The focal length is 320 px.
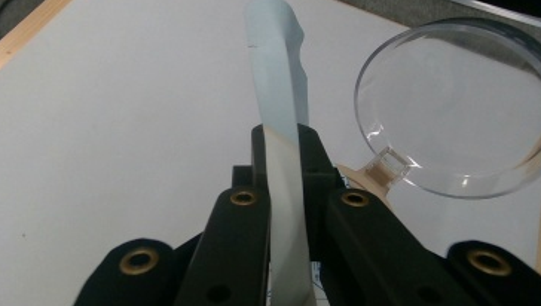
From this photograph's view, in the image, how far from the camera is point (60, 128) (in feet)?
0.917

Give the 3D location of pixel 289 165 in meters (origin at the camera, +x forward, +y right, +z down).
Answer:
(0.094, 0.005, 0.004)

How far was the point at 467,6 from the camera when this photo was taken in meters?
1.171

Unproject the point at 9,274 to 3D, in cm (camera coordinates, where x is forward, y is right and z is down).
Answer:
(22.8, -19.2, 8.9)

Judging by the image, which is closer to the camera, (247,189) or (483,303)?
(483,303)

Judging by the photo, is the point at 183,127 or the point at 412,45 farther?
the point at 183,127

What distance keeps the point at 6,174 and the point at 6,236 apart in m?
0.053

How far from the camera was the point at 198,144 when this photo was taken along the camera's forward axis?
28.4 cm

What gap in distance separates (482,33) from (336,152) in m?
0.186

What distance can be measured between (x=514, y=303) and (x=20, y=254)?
296mm

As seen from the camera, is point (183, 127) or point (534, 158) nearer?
point (534, 158)

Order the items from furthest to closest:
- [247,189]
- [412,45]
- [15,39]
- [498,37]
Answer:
[15,39], [412,45], [498,37], [247,189]

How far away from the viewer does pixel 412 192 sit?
0.284 metres

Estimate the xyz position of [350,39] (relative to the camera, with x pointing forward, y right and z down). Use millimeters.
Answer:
(350, 85, -122)

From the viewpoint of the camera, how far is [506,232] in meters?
0.276

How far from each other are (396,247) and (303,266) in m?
0.027

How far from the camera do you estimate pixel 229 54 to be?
32.9 cm

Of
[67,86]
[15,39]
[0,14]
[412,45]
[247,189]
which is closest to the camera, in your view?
[247,189]

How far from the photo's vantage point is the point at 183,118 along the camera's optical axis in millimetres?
294

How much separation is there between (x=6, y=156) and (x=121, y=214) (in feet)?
0.378

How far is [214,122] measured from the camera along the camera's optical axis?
294 millimetres

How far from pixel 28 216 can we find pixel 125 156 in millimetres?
85

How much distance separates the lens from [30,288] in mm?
225
